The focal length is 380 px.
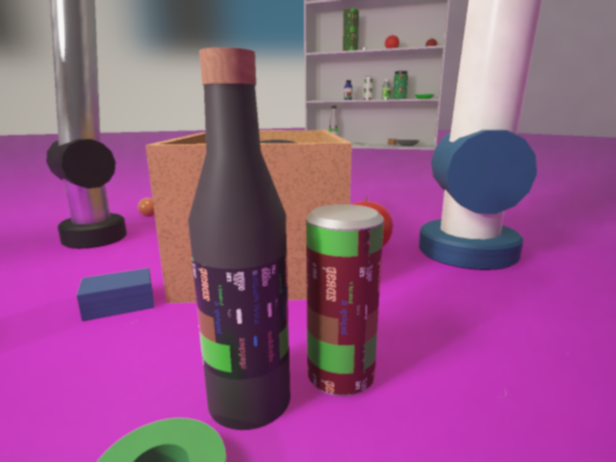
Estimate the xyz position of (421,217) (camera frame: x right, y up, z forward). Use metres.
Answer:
(0.225, 0.028, 0.748)

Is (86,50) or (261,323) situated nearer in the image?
(261,323)

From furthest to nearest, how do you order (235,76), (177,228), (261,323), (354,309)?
(177,228)
(354,309)
(261,323)
(235,76)

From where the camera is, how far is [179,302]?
415 mm

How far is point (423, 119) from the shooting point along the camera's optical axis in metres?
2.254

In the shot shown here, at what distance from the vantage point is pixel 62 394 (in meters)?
0.281

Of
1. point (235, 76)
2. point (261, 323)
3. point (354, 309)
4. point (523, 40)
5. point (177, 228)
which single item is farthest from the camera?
point (523, 40)

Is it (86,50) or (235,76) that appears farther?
(86,50)

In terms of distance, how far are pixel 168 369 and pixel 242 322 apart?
0.126 meters

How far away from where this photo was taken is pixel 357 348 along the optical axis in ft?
0.856

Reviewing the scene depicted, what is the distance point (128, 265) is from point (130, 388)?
10.59 inches

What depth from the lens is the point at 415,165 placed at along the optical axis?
148.5cm

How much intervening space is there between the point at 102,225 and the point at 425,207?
0.626 metres

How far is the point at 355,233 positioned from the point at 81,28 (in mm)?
538

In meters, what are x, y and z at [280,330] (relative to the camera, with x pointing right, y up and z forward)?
(-0.018, -0.064, 0.241)

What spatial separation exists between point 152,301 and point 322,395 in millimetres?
220

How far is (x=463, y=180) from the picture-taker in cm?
47.2

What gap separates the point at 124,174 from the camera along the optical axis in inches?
51.01

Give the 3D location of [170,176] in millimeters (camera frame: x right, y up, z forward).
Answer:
(-136, 54, 373)

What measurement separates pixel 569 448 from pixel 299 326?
22.0 centimetres

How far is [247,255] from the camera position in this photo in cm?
21.2

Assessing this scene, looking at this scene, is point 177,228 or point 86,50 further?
point 86,50

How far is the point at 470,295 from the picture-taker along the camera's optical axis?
1.406 ft
